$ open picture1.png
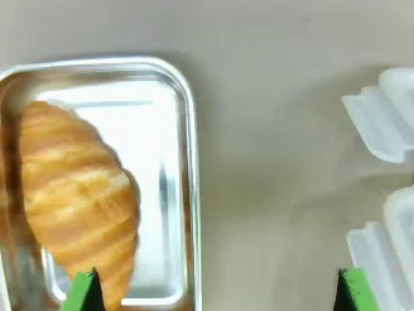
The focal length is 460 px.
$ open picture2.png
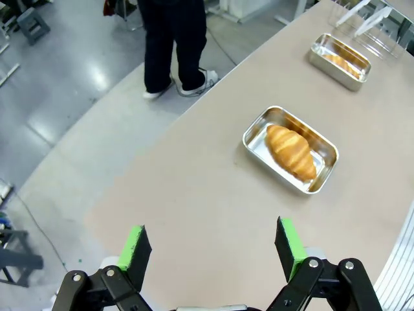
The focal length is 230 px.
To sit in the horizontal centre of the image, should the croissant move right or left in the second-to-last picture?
Right
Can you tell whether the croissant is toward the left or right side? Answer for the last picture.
Right
